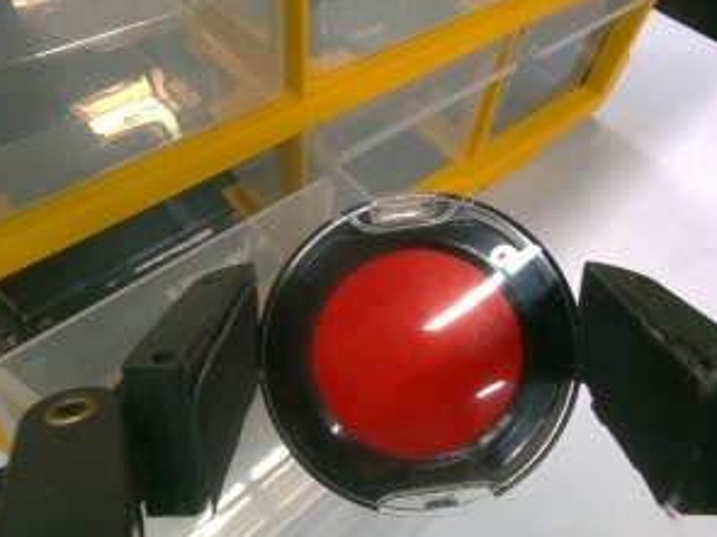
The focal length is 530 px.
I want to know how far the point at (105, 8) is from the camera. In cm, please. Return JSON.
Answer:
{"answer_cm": 12.3}
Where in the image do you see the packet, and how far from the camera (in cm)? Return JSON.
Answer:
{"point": null, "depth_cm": null}
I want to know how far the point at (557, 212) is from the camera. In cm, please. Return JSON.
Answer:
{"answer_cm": 31.8}
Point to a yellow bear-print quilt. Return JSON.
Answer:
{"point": null}
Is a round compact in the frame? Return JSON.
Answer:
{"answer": true}
